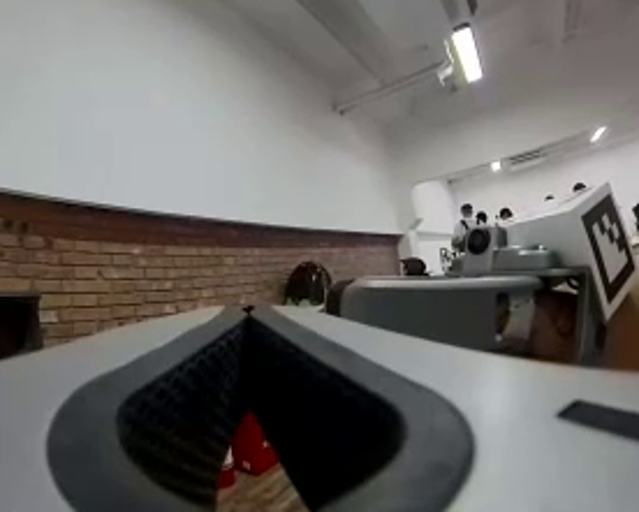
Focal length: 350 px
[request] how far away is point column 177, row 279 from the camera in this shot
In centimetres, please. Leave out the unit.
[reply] 191.2
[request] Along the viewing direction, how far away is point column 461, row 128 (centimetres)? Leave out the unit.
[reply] 471.3
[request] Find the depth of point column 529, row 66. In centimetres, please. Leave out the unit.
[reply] 419.0
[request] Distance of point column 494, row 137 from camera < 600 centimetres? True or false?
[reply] true
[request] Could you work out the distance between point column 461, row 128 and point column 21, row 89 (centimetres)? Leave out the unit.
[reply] 509.9
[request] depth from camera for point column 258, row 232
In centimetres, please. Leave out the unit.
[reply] 255.8
